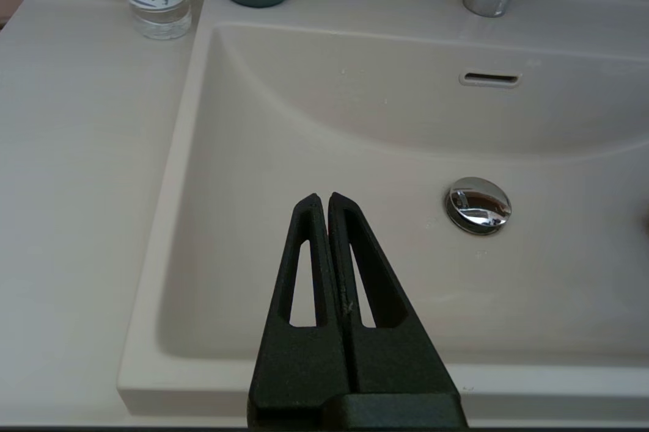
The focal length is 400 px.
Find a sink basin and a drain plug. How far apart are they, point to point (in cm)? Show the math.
Sink basin: pixel (371, 113), depth ≈ 45.5 cm
Drain plug: pixel (477, 203), depth ≈ 43.2 cm
Difference across the image ≈ 15.3 cm
Depth difference = 45.5 - 43.2 = 2.3 cm
Straight-line distance = √(difference across the image² + depth difference²) = √(15.3² + 2.3²) = 15.5 cm
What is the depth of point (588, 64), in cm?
41.3
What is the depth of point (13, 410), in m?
0.242
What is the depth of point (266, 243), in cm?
36.0
